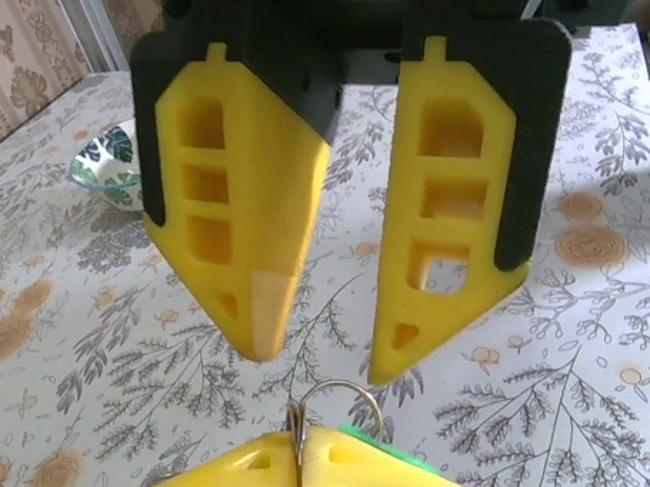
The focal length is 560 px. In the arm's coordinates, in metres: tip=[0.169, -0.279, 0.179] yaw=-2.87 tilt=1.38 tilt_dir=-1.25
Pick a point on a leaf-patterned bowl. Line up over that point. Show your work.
Leaf-patterned bowl: pixel (106, 164)
Where the gripper would land: below the picture
Offset right in the picture ≈ -0.198 m
Offset up in the picture ≈ 0.390 m
Picture right, in the arm's axes = (cos(yaw), sin(yaw)) = (cos(-2.87), sin(-2.87)) = (-0.963, -0.268)
Picture up, in the arm's axes = (-sin(yaw), cos(yaw)) = (0.268, -0.963)
Move = offset right · picture right + offset up · picture up = -0.198 · (-0.963, -0.268) + 0.390 · (0.268, -0.963) = (0.295, -0.323) m
Goal = tip + move = (0.169, -0.279) + (0.295, -0.323) = (0.464, -0.602) m
Length of the move = √(0.295² + (-0.323)²) = 0.437 m
Lined up before moving (within 0.02 m)? 0.437 ≥ 0.02, so no
